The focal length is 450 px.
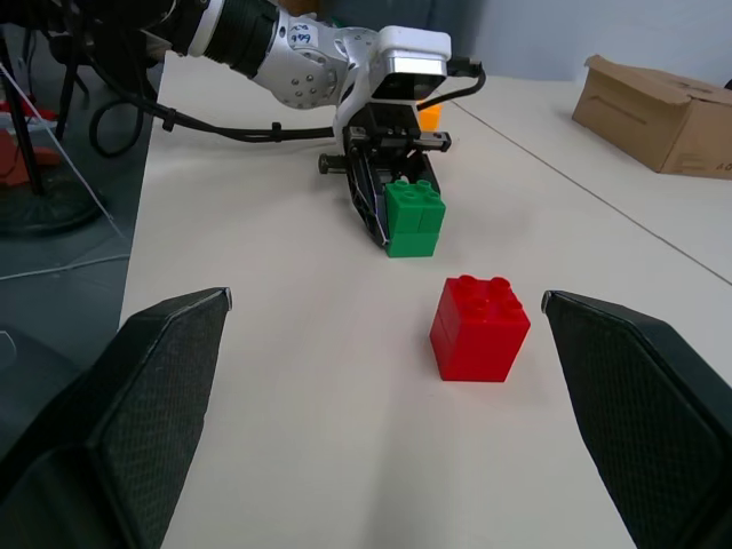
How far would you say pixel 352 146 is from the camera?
0.301 m

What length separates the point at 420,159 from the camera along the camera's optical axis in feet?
1.032

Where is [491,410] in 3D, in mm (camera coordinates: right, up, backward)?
(55, -59, -191)

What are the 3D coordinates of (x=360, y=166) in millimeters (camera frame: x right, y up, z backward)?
(0, 70, -297)

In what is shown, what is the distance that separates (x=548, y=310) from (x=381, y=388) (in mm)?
107

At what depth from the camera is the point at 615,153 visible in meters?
0.536

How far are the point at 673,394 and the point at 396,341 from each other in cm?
16.1

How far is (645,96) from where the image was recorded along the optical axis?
52.2cm

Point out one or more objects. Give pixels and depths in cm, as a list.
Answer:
- red cube (480, 326): 18.8 cm

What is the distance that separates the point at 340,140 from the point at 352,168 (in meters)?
0.032

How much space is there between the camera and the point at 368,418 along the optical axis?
7.11 inches

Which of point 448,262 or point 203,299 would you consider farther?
point 448,262

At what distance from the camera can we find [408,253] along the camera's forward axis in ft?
0.926

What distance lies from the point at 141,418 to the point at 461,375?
0.530 ft

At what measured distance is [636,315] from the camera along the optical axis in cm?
7.7

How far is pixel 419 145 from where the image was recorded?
0.309m

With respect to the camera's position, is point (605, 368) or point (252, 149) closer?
point (605, 368)

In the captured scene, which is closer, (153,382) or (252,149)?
(153,382)
